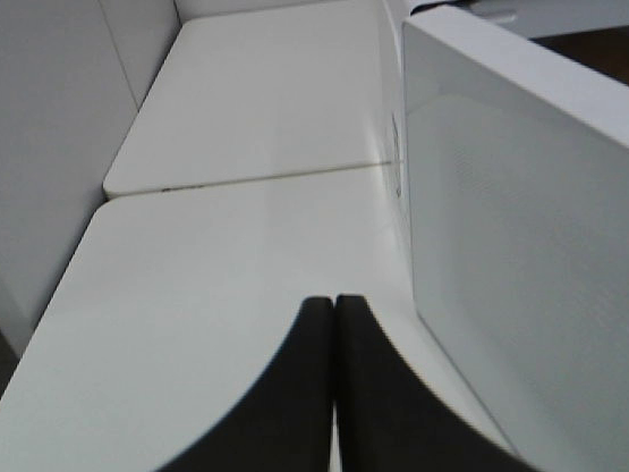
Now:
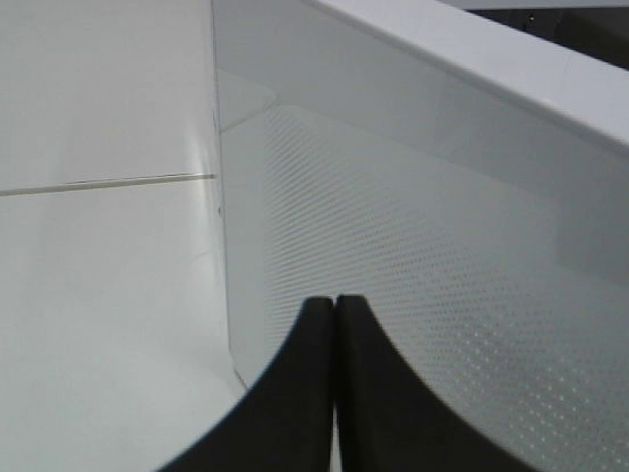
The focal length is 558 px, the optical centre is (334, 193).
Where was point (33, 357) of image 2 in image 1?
[272, 299]
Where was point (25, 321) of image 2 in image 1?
[263, 274]
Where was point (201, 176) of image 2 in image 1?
[379, 163]
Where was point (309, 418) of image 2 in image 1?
on the gripper
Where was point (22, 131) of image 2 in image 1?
[242, 132]
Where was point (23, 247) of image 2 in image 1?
[254, 221]
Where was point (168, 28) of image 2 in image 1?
[343, 35]
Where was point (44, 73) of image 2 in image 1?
[251, 83]
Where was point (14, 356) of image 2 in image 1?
[259, 298]
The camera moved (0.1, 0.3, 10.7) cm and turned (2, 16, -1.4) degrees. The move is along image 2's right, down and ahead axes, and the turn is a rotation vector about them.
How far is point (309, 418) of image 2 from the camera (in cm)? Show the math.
Same point in image 1: it moves with the camera, so can't triangulate
Depth by eye: about 7.4 cm
